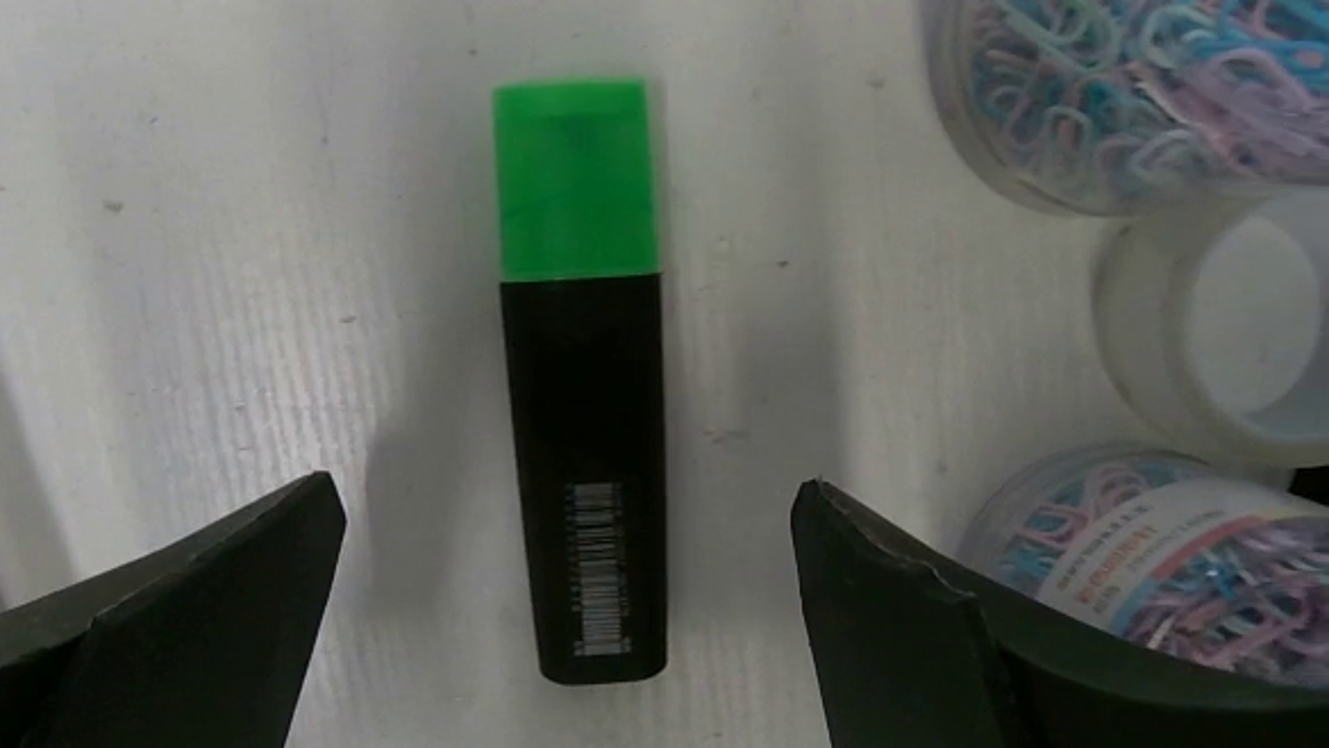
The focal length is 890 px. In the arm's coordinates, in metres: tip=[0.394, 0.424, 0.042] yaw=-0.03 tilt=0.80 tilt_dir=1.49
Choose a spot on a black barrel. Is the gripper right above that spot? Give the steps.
Black barrel: pixel (569, 524)
Spot straight below the gripper: (564, 496)
Offset right in the picture ≈ 0.001 m
Offset up in the picture ≈ -0.005 m
Picture right, in the arm's axes = (cos(yaw), sin(yaw)) = (cos(-0.03), sin(-0.03)) = (1.000, -0.030)
Picture up, in the arm's axes = (-sin(yaw), cos(yaw)) = (0.030, 1.000)
Move = offset right × picture right + offset up × picture up = 0.001 × (1.000, -0.030) + (-0.005) × (0.030, 1.000) = (0.001, -0.005) m
New position = tip + move = (0.394, 0.424) + (0.001, -0.005) = (0.395, 0.419) m
Length of the move = √(0.001² + (-0.005)²) = 0.005 m
Lined up (within 0.02 m)? 0.005 < 0.02, so yes
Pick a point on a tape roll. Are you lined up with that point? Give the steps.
Tape roll: pixel (1227, 330)
Spot straight below the gripper: (564, 496)
Offset right in the picture ≈ 0.124 m
Offset up in the picture ≈ 0.030 m
Picture right, in the arm's axes = (cos(yaw), sin(yaw)) = (cos(-0.03), sin(-0.03)) = (1.000, -0.030)
Picture up, in the arm's axes = (-sin(yaw), cos(yaw)) = (0.030, 1.000)
Move = offset right × picture right + offset up × picture up = 0.124 × (1.000, -0.030) + 0.030 × (0.030, 1.000) = (0.125, 0.026) m
New position = tip + move = (0.394, 0.424) + (0.125, 0.026) = (0.519, 0.450) m
Length of the move = √(0.125² + 0.026²) = 0.128 m
Lined up (within 0.02 m)? 0.128 ≥ 0.02, so no
